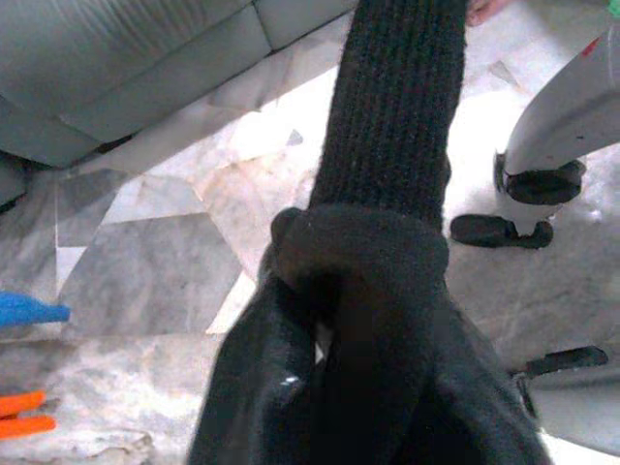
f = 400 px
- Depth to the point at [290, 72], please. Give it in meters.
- about 1.008 meters
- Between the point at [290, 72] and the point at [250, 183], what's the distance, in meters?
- about 0.316 meters
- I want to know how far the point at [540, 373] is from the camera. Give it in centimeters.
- about 39.9 centimeters
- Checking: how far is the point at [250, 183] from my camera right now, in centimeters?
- about 94.4 centimeters
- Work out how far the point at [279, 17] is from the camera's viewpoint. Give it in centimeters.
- about 90.4 centimeters
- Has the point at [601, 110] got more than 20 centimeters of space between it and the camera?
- yes
